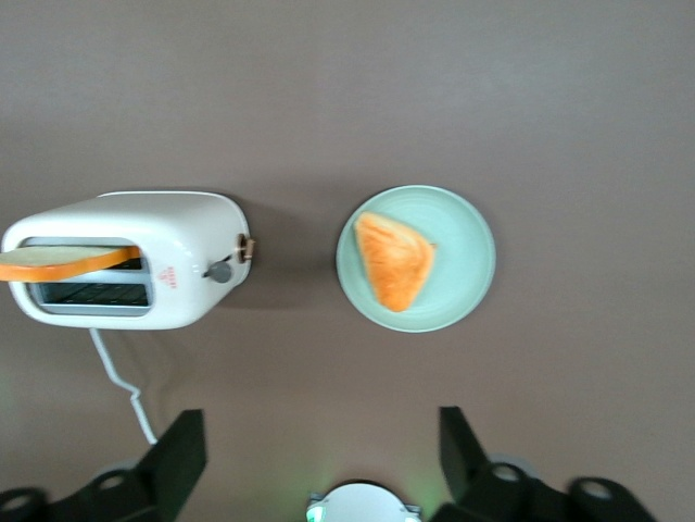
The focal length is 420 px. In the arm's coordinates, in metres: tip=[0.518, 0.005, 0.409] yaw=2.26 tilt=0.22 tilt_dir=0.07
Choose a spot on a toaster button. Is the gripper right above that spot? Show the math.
Toaster button: pixel (220, 272)
Spot straight below the gripper: (384, 209)
Offset right in the picture: about -0.168 m
Offset up in the picture: about -0.045 m
Picture right, in the arm's axes = (cos(yaw), sin(yaw)) = (cos(2.26), sin(2.26)) = (-0.636, 0.772)
Picture up, in the arm's axes = (-sin(yaw), cos(yaw)) = (-0.772, -0.636)
Move = offset right * picture right + offset up * picture up = -0.168 * (-0.636, 0.772) + (-0.045) * (-0.772, -0.636) = (0.142, -0.101) m
New position = tip + move = (0.518, 0.005) + (0.142, -0.101) = (0.660, -0.096) m
Length of the move = sqrt(0.142^2 + (-0.101)^2) = 0.174 m
Lined up (within 0.02 m)? 0.174 >= 0.02, so no
